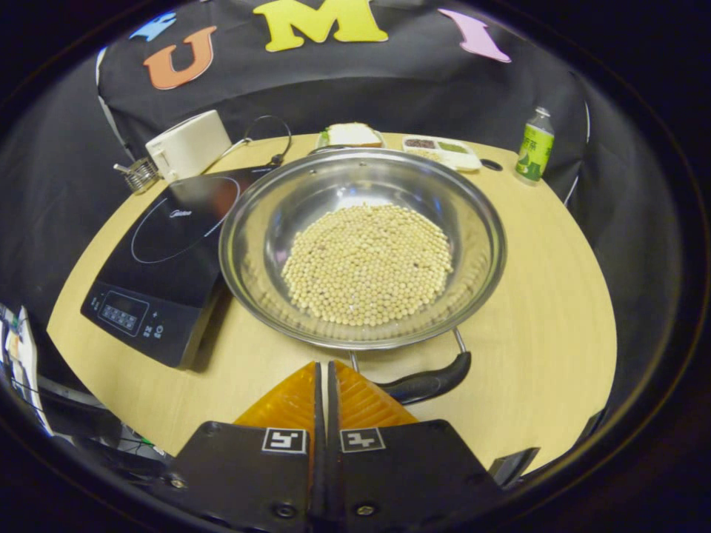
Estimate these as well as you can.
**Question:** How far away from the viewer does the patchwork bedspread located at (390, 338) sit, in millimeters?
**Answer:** I can't see the patchwork bedspread here.

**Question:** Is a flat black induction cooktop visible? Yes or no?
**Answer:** Yes

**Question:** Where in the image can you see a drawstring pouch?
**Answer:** I can't find the drawstring pouch in this picture.

